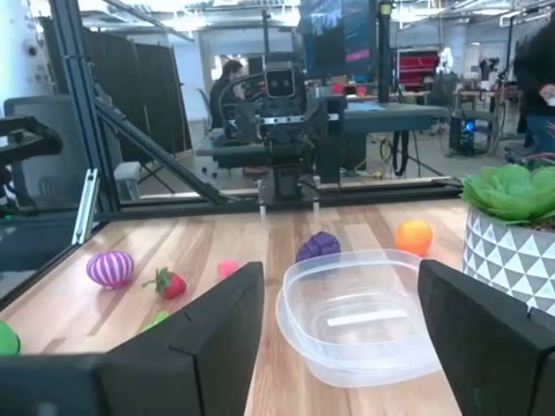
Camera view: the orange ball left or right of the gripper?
right

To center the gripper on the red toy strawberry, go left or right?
left

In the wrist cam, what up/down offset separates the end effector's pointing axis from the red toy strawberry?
down by 0.190 metres

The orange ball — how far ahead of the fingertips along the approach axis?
0.389 metres

